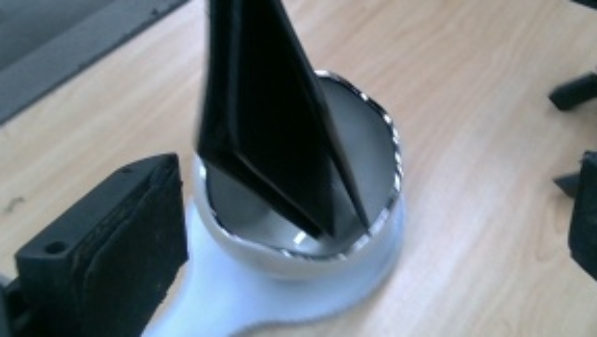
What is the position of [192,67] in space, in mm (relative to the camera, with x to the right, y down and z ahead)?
(-109, -105, 474)

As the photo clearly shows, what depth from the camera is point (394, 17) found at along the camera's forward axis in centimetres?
47.9

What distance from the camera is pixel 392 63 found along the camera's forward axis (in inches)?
17.36

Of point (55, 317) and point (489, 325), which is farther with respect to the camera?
point (489, 325)

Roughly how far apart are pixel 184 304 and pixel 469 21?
0.39 metres

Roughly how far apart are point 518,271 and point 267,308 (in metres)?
0.18

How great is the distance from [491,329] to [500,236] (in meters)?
0.07

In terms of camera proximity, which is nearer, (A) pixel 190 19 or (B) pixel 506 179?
(B) pixel 506 179

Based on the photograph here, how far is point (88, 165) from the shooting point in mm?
419

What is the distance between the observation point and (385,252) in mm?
320

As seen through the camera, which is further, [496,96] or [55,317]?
[496,96]

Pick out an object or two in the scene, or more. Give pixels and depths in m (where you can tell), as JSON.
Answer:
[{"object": "bowl", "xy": [394, 200], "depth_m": 0.276}, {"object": "wallet", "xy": [269, 127]}]

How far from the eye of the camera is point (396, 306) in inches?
12.22

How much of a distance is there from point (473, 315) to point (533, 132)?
172 mm

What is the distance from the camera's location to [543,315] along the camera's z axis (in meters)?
0.29

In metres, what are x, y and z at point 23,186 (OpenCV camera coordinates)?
(-0.241, 0.015, 0.415)

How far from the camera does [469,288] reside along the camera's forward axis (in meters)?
0.31

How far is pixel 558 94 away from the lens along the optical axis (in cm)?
37.0
